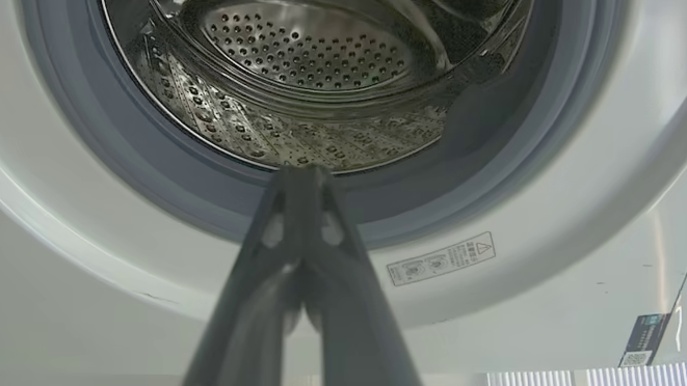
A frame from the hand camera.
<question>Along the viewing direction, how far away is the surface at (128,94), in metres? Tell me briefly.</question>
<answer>Relative to the camera, the surface at (128,94) sits at a depth of 0.379 m.</answer>
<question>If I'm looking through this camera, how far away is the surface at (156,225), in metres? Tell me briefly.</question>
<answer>The distance between the lens and the surface at (156,225) is 0.395 m.</answer>
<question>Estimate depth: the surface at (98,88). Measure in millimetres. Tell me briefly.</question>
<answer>Seen from the camera, the surface at (98,88) lies at a depth of 335 mm.</answer>
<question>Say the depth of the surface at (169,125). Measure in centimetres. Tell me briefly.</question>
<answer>The camera is separated from the surface at (169,125) by 41.0 cm.</answer>
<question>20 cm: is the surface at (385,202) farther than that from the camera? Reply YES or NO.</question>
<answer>YES.</answer>
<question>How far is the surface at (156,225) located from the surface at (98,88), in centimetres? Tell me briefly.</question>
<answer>The real-world distance between the surface at (156,225) and the surface at (98,88) is approximately 11.5 cm.</answer>
